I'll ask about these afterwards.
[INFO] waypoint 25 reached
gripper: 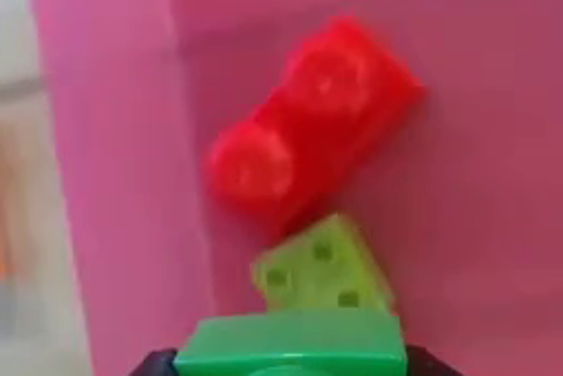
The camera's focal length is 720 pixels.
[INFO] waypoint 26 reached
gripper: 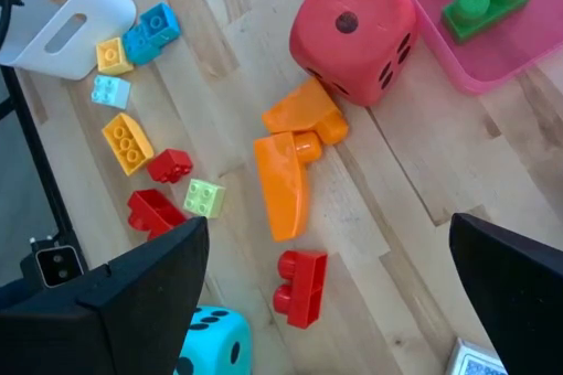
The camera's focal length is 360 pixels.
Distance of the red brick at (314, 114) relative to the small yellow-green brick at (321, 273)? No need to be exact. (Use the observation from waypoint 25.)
5 cm

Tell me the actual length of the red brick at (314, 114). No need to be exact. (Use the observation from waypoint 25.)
6 cm

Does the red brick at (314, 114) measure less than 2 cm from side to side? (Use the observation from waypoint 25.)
No

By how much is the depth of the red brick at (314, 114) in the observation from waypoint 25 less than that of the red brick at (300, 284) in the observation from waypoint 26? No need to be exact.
12 cm

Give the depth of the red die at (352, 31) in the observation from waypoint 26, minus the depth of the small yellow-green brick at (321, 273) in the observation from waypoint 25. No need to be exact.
5 cm

